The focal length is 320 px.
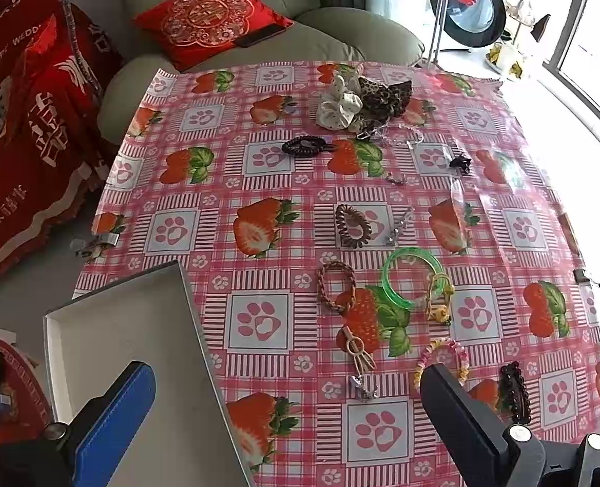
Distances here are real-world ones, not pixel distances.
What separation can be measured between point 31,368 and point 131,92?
754 mm

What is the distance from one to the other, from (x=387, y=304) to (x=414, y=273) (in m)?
0.054

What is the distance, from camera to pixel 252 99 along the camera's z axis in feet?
1.784

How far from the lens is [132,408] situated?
87 millimetres

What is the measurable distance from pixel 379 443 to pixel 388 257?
21.3cm

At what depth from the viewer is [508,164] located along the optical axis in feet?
1.482

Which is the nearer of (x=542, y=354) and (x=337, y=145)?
(x=542, y=354)

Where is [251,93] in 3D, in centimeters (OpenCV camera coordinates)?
(-8.9, -29.0, 55.4)

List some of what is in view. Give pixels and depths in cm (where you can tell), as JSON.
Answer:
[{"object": "strawberry-print tablecloth", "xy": [262, 323], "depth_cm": 33.8}, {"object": "empty white tray", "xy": [173, 435], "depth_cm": 27.2}, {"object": "brown coil tie", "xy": [353, 227]}, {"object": "braided bracelet", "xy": [336, 287]}, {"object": "red-covered sofa", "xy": [0, 172]}, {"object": "red cushion", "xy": [211, 20], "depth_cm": 83.4}]

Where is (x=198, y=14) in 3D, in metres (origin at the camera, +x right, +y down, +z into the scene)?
(-0.325, -0.782, 0.823)

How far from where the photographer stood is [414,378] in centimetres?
30.0

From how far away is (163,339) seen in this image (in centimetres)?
32.6

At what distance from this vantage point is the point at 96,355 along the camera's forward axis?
1.032 feet

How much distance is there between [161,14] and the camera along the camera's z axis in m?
0.815

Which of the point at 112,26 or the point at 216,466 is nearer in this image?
the point at 216,466

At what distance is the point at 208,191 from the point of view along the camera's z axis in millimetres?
434

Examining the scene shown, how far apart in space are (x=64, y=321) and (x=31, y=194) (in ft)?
2.820

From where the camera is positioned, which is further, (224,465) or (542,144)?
(542,144)
